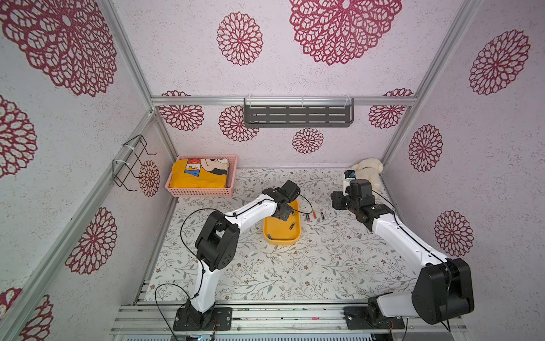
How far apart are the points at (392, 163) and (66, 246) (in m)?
1.421
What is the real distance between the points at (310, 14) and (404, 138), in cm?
73.3
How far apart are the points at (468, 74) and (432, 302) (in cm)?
77.6
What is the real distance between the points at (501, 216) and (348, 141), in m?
0.683
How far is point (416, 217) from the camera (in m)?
0.995
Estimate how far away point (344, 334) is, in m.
0.732
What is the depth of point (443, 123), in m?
0.835
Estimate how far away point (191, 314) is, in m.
0.654
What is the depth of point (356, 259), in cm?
90.3
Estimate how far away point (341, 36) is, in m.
0.782
